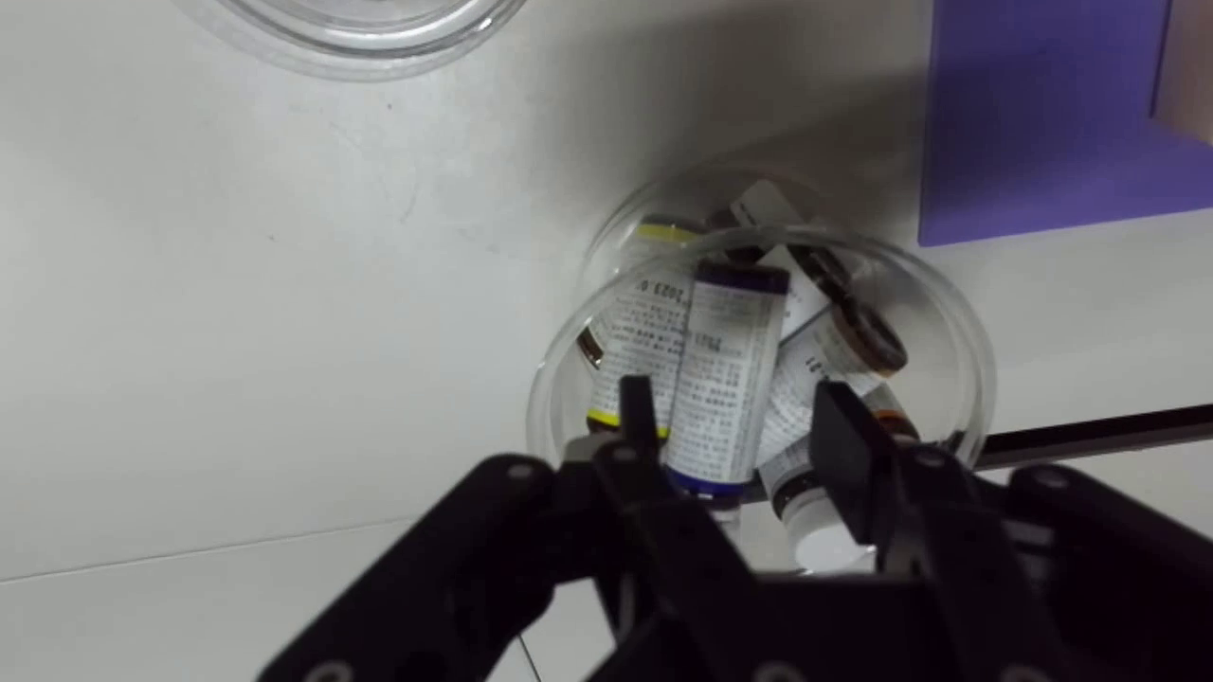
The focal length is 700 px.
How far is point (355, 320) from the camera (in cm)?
24.5
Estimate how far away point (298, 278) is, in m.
0.236
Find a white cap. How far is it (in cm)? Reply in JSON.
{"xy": [827, 552], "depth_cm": 19.0}
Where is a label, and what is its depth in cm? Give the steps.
Position in the image: (734, 320)
Edge pixels: (678, 381), (766, 397)
Apparent span = sqrt((766 - 678)^2 + (397 - 381)^2) = 89 px
Physical span: about 2.4 cm
Depth = focal length * physical span / apparent span = 700 * 2.4 / 89 = 18.9 cm
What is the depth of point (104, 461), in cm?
28.0
